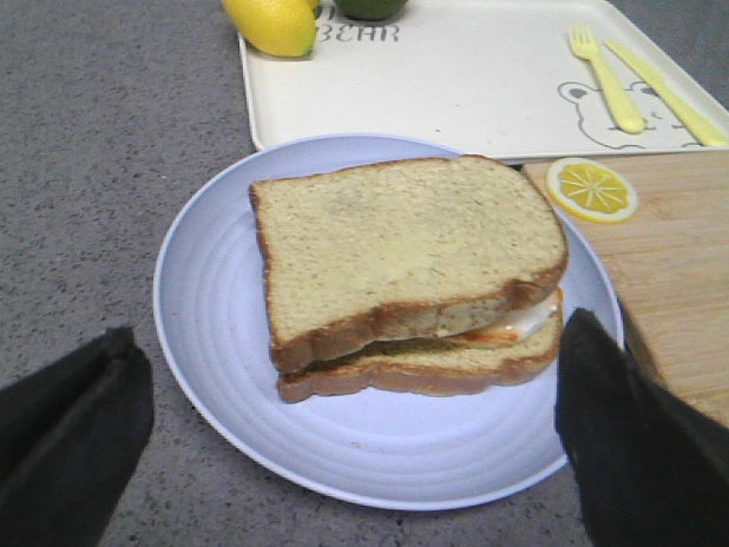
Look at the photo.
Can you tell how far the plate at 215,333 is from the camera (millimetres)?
278
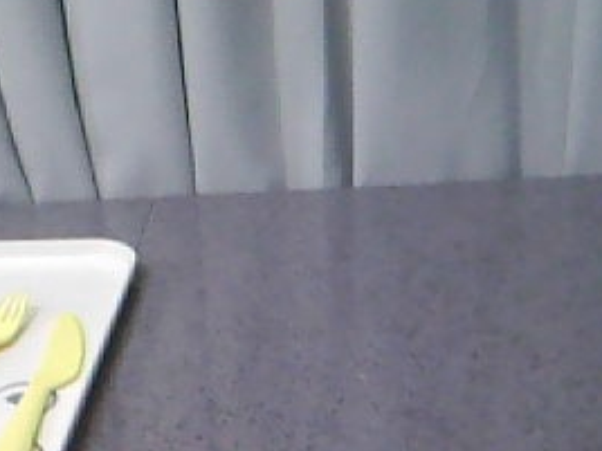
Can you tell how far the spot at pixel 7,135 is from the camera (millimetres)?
774
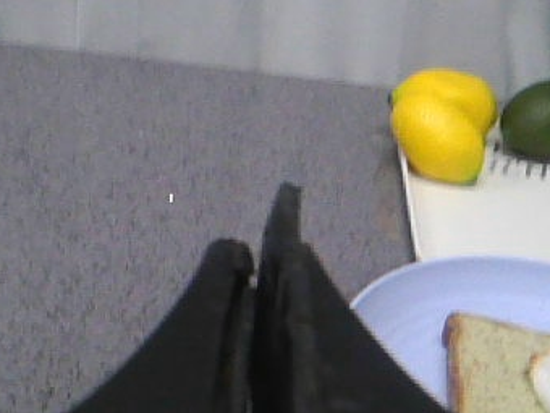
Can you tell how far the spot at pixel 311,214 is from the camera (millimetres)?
549
